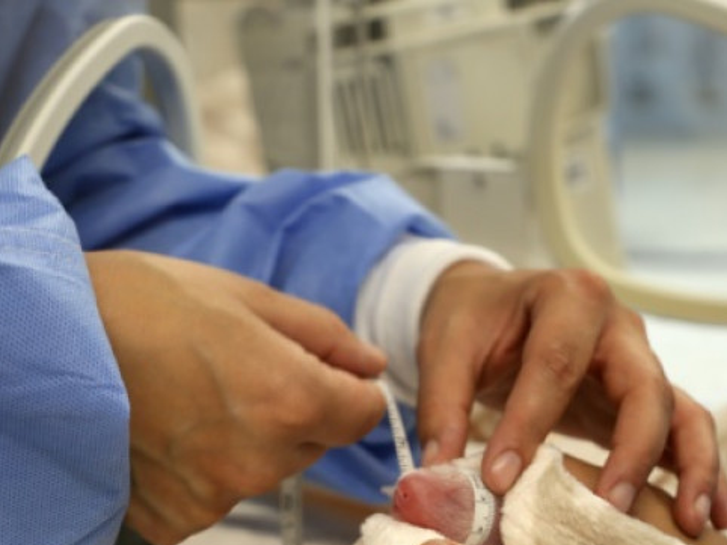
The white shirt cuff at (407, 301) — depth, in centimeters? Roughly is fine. Approximately 115 cm.
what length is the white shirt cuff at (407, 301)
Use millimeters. Roughly 82 mm.
